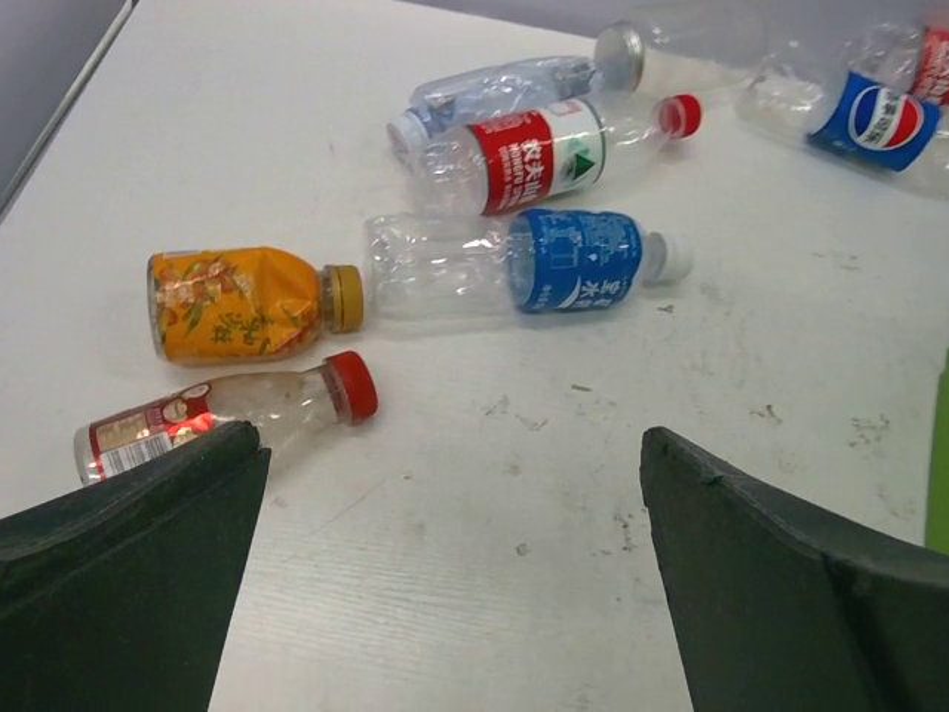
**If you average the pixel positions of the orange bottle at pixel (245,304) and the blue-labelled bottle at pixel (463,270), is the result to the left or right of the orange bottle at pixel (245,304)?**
right

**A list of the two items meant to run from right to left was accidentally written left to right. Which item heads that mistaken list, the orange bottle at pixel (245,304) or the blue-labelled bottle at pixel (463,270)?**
the orange bottle

